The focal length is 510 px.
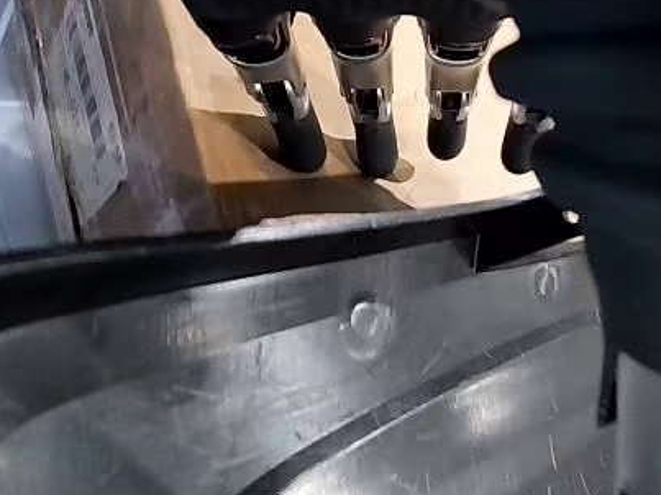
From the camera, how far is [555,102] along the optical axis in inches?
2.29

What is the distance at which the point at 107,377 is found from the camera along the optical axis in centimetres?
9.7

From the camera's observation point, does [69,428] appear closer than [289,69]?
Yes

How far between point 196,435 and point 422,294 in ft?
0.189

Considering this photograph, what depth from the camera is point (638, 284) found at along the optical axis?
5.7 cm

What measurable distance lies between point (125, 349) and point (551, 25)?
8.7 centimetres

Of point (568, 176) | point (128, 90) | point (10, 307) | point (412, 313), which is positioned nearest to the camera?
point (568, 176)

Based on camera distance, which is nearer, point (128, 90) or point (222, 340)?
point (222, 340)

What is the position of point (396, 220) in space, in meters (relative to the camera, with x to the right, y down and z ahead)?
(0.016, -0.006, 0.120)

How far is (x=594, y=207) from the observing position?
2.26 inches

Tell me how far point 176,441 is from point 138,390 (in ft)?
0.040

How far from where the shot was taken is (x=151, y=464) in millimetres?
99

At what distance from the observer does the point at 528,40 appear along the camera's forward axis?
0.059m

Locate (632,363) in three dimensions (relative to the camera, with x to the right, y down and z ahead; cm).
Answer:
(4.0, 1.5, 6.2)

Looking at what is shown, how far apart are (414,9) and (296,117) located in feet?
0.211

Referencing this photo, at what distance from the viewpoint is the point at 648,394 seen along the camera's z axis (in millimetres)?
61

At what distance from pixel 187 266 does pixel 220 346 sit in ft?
0.057

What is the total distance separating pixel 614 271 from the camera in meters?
0.059

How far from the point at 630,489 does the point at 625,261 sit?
3.6 centimetres

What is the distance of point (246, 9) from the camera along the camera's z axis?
9.4cm

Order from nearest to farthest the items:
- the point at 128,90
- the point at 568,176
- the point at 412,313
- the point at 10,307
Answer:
the point at 568,176 < the point at 10,307 < the point at 412,313 < the point at 128,90

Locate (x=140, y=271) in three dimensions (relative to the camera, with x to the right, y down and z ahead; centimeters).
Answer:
(-3.4, 0.4, 9.8)
